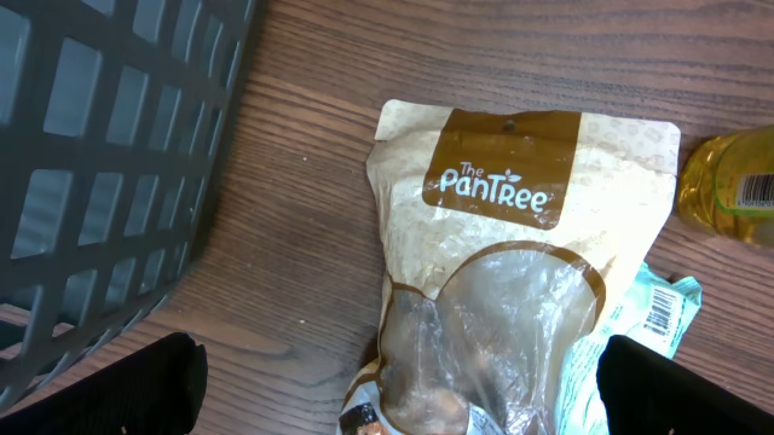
Query: Suppose someone pokes the barcode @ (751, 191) so it slides right in the picture; does it go toward the centre or away from the centre of the frame?
Result: away from the centre
Query: Which side of the barcode is its near side to the gripper, left or right, as the camera sees it?
Result: left
Query: The tan PanTree snack bag @ (523, 195) would fall on which page of a book spread, left or right, if the image is printed as-is?
Result: right
